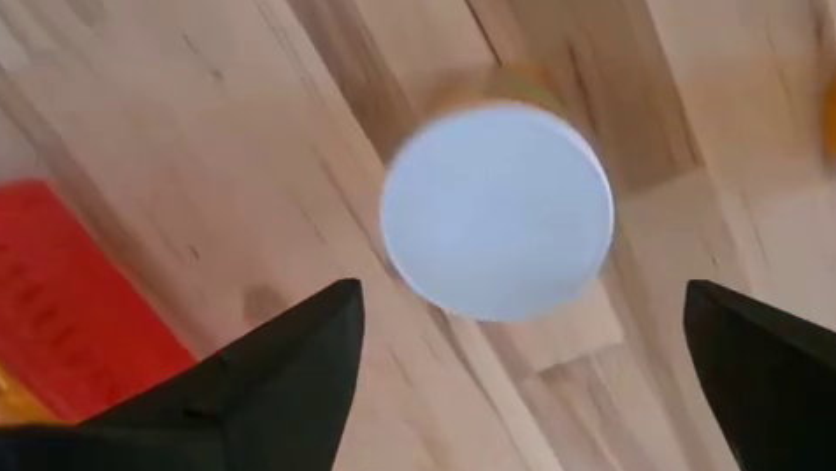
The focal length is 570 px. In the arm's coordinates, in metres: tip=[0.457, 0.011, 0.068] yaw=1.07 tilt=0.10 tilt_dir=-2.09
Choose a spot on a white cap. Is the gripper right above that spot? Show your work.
White cap: pixel (497, 199)
Where the gripper would land: (530, 287)
Error right in the picture ≈ -0.007 m
Error up in the picture ≈ 0.019 m
Picture right, in the arm's axes = (cos(yaw), sin(yaw)) = (cos(1.07), sin(1.07)) = (0.480, 0.877)
Picture up, in the arm's axes = (-sin(yaw), cos(yaw)) = (-0.877, 0.480)
Move = error right · picture right + error up · picture up = -0.007 · (0.480, 0.877) + 0.019 · (-0.877, 0.480) = (-0.020, 0.003) m
Target = tip + move = (0.457, 0.011) + (-0.020, 0.003) = (0.437, 0.014) m
Distance to move = √((-0.020)² + 0.003²) = 0.02022 m
Lined up (within 0.02 m)? 0.02022 ≥ 0.02, so no
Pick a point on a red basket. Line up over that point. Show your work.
Red basket: pixel (6, 257)
Where the gripper would land: (530, 287)
Error right in the picture ≈ -0.141 m
Error up in the picture ≈ -0.011 m, after correcting for the viewing angle (in raw pixels, the point is above the landing spot)
Picture right, in the arm's axes = (cos(yaw), sin(yaw)) = (cos(1.07), sin(1.07)) = (0.480, 0.877)
Picture up, in the arm's axes = (-sin(yaw), cos(yaw)) = (-0.877, 0.480)
Move = error right · picture right + error up · picture up = -0.141 · (0.480, 0.877) + (-0.011) · (-0.877, 0.480) = (-0.058, -0.129) m
Target = tip + move = (0.457, 0.011) + (-0.058, -0.129) = (0.399, -0.118) m
Distance to move = √((-0.058)² + (-0.129)²) = 0.141 m
Lined up already (within 0.02 m)? 0.141 ≥ 0.02, so no
